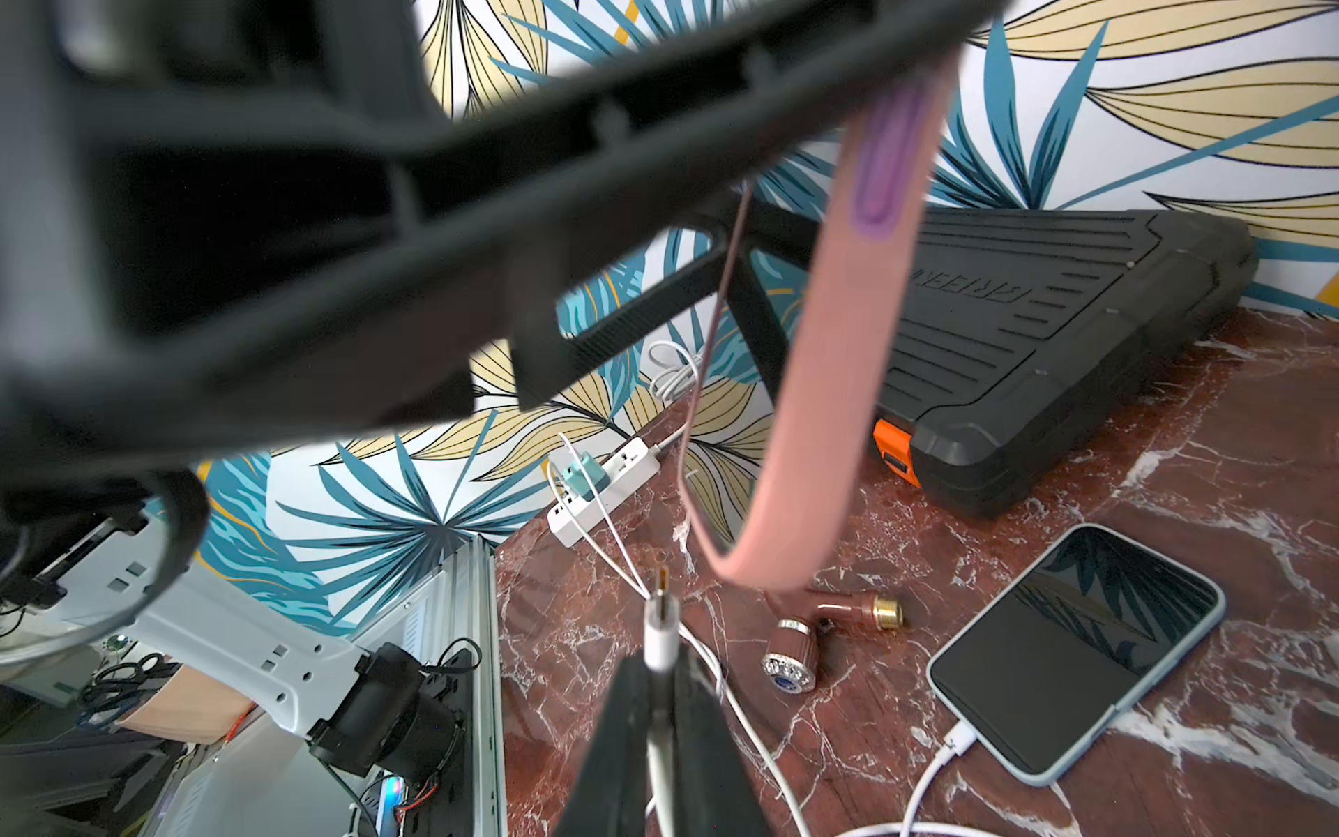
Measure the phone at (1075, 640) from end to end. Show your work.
Actual size ~ 15.1 cm
Edge pixels: (978, 734), (1163, 555)
Size in the image = sqrt((1163 - 978)**2 + (734 - 555)**2) = 257 px
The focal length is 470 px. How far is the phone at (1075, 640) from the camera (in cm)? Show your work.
Depth = focal length * actual size / size in the image = 470 * 15.1 / 257 = 27.6 cm
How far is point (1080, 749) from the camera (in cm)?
24.8
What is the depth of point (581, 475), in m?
0.585
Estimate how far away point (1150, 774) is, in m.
0.236
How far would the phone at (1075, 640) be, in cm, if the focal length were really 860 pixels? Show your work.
Depth = focal length * actual size / size in the image = 860 * 15.1 / 257 = 50.5 cm
